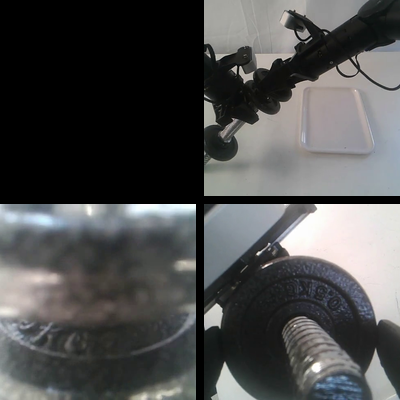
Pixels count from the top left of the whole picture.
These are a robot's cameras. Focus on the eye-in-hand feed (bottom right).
(1) Need depth of the black plate at pixel (327, 298) from the camera. No need to be exact. Tell me briefly.
Solution: Around 4 inches.
(2) In terms of distance from the camera, by what margin does the point at (393, 264) exceed the point at (229, 358)? No need to be exact. Tell me briefly.
Solution: Around 10 inches, I think.
(3) How far is the point at (346, 240) from where the picture was taken? No need to be exact. Tell me briefly.
Solution: 16 inches.
(4) Can you tell me whether the point at (328, 275) or the point at (313, 236) is closer to the camera? Tell me briefly.
Solution: The point at (328, 275) sits closer.
